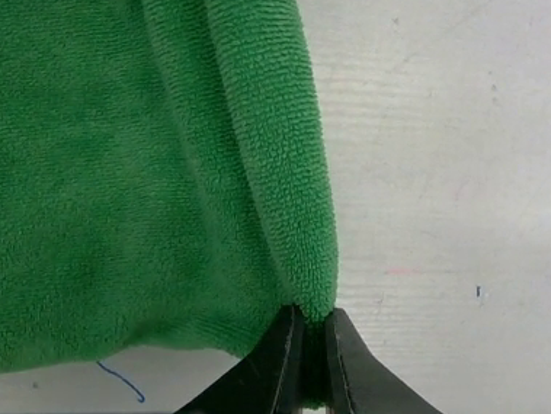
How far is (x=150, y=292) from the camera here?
181 millimetres

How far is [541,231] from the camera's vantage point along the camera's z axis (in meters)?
0.219

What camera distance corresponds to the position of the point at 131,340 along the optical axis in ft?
0.611

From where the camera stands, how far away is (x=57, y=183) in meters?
0.180

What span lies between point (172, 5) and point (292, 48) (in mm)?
39

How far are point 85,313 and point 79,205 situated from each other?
34 mm

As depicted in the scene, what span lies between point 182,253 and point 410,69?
0.340ft

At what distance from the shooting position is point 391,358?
0.689 ft

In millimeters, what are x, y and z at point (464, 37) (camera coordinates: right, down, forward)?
(69, -62, 209)

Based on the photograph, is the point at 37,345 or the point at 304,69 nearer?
the point at 304,69

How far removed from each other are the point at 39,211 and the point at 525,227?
17.4 cm

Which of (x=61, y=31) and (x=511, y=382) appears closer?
(x=61, y=31)

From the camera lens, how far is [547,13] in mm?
215

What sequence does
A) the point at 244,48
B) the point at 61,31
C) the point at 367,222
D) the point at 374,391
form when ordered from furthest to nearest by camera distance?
the point at 367,222 → the point at 61,31 → the point at 244,48 → the point at 374,391

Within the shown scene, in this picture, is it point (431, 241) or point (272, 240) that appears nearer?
point (272, 240)

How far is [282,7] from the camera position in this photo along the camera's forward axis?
0.149 meters

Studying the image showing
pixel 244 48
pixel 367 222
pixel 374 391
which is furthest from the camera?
pixel 367 222

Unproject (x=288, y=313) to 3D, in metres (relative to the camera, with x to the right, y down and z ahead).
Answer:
(0.003, 0.026, 0.137)

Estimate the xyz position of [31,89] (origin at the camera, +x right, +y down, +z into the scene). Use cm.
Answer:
(-7.2, -3.5, 17.9)

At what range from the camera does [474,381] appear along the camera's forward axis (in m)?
0.217

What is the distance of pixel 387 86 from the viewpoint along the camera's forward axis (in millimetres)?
205

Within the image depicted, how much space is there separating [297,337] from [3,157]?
0.365 feet

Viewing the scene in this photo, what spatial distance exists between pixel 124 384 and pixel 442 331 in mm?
118
